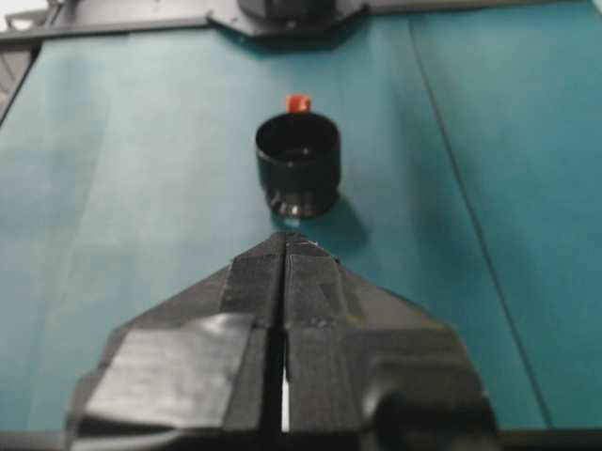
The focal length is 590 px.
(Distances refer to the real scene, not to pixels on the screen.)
The Euclidean distance from the spot at pixel column 55, row 151 to the spot at pixel column 387, row 319 measures 58.7 cm.
The Euclidean distance from the spot at pixel column 137, row 147 to the spot at pixel column 543, row 237 measures 38.6 cm.
The Euclidean distance from the spot at pixel column 582, row 106 to the spot at pixel column 419, row 338 measures 61.8 cm.
In terms of distance to the camera, between the spot at pixel column 419, row 338 and the spot at pixel column 434, row 242 the larger belongs to the spot at pixel column 434, row 242.
The distance from the camera to the spot at pixel column 387, row 319 is 7.0 cm.
